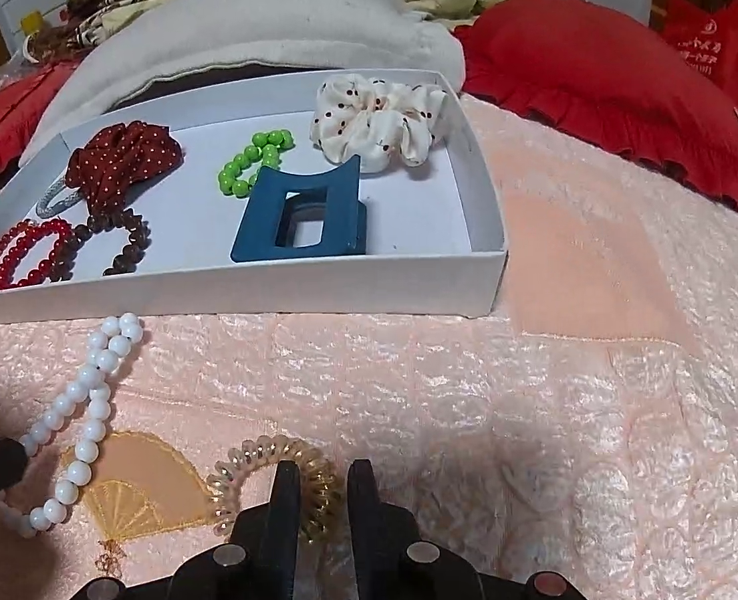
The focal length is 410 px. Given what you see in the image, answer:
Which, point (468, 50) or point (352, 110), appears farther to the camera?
point (468, 50)

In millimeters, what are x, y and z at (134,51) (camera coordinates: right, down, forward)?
(-193, -234, 276)

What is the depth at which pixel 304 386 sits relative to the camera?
0.143 meters

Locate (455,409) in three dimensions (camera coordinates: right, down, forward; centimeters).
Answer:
(3.0, 3.6, 13.6)

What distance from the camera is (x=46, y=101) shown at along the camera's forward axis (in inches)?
12.77

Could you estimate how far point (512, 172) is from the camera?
0.233 m

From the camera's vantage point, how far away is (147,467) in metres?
0.121

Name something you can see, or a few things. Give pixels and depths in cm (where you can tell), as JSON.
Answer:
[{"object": "clear amber spiral hair tie", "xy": [259, 465]}, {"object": "tray", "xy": [218, 297], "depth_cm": 15.6}]

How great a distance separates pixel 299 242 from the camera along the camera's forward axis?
0.632 feet

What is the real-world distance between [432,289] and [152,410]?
0.377ft

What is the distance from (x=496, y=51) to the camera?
1.068 feet

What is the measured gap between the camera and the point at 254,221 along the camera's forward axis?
6.44 inches

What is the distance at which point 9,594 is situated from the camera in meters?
0.079

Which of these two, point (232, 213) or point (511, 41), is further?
point (511, 41)

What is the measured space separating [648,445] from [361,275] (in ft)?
0.415

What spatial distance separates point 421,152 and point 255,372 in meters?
0.141

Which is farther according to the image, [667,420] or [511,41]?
[511,41]

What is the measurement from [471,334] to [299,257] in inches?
2.82
